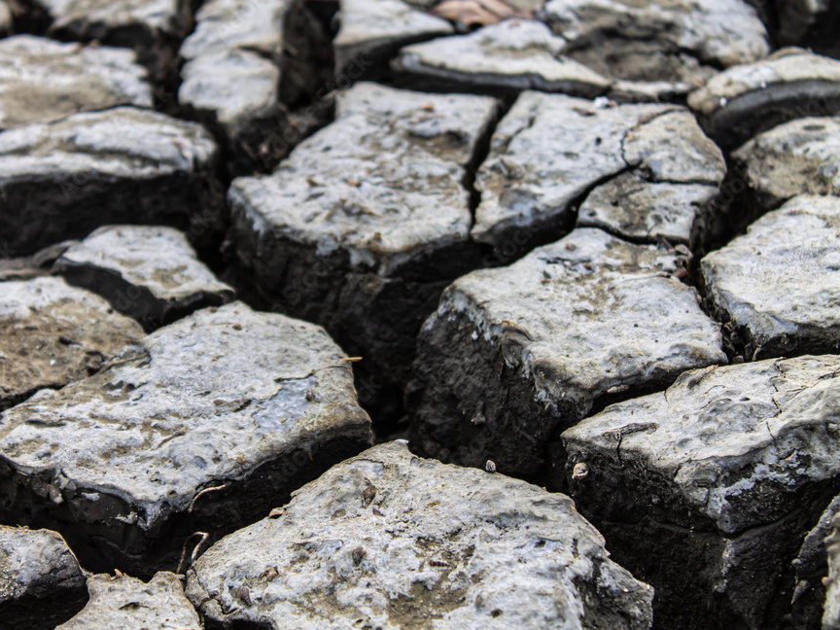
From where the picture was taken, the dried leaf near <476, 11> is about 0.674 metres away.
